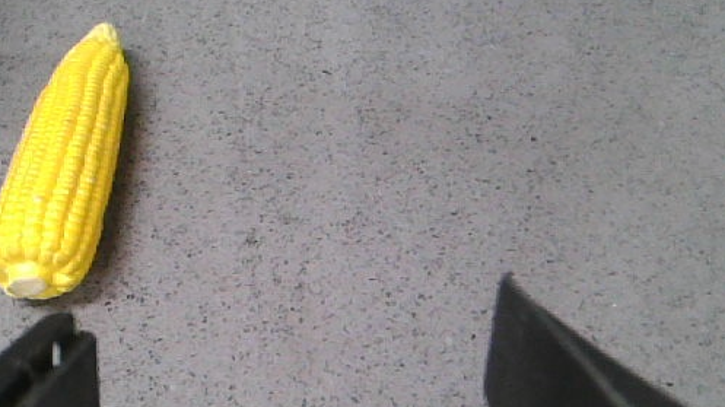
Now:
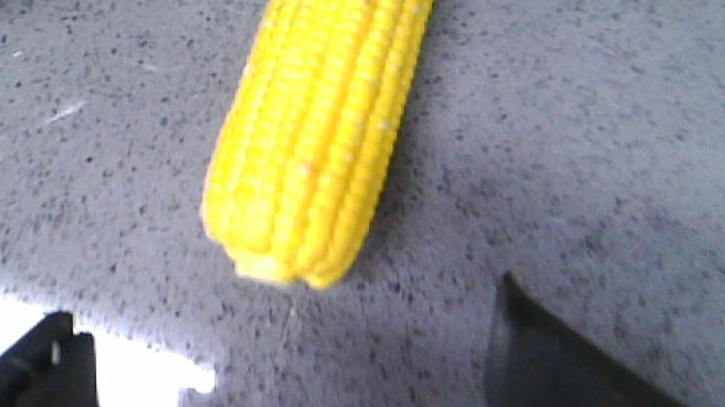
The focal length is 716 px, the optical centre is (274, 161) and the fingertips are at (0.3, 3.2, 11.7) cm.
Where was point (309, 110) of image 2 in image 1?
[40, 174]
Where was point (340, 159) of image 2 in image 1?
[64, 194]
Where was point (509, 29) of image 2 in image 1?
[181, 150]
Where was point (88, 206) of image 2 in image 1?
out of view
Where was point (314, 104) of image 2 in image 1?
[43, 171]
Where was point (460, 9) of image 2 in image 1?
[150, 146]
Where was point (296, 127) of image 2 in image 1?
[32, 183]
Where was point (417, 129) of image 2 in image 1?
[134, 209]
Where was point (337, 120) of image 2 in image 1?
[58, 176]
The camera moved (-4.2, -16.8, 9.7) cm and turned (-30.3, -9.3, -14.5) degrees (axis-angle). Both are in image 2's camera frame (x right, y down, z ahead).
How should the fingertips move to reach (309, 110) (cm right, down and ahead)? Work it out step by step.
In image 1: (40, 174)
Lens distortion: small
With the camera's turn undone = (40, 174) rotated by (30.3, 9.3, 14.5) degrees = (195, -284)
Shift in y = -284 - 110 = -394 px
Pixels from centre = -284 - 161 = -445 px
Depth = (focal length * move down - pixels from centre * move ahead) / shift = (716 * (-16.8) - (-445) * 9.7) / (-394) = (-12028.8 - (-4316.5)) / (-394) = -7712.3 / (-394) = 19.6 cm
Right of the camera = (x - centre x) * depth / focal length = (309 - 274) * 19.6 / 716 = 1.0 cm
Down from the camera = (y - centre y) * depth / focal length = (110 - 161) * 19.6 / 716 = -1.4 cm
From the fingertips = (right, down, depth) - fingertips = (1.0, -1.4, 19.6) - (0.3, 3.2, 11.7) = (0.7, -4.6, 7.9) cm
Between the fingers? no
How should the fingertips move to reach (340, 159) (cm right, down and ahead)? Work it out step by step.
In image 1: (64, 194)
Lens distortion: small
With the camera's turn undone = (64, 194) rotated by (30.3, 9.3, 14.5) degrees = (217, -252)
Shift in y = -252 - 159 = -411 px
Pixels from centre = -252 - 161 = -413 px
Depth = (focal length * move down - pixels from centre * move ahead) / shift = (716 * (-16.8) - (-413) * 9.7) / (-411) = (-12028.8 - (-4006.1)) / (-411) = -8022.7 / (-411) = 19.5 cm
Right of the camera = (x - centre x) * depth / focal length = (340 - 274) * 19.5 / 716 = 1.8 cm
Down from the camera = (y - centre y) * depth / focal length = (159 - 161) * 19.5 / 716 = -0.1 cm
From the fingertips = (right, down, depth) - fingertips = (1.8, -0.1, 19.5) - (0.3, 3.2, 11.7) = (1.5, -3.3, 7.8) cm
Between the fingers? no
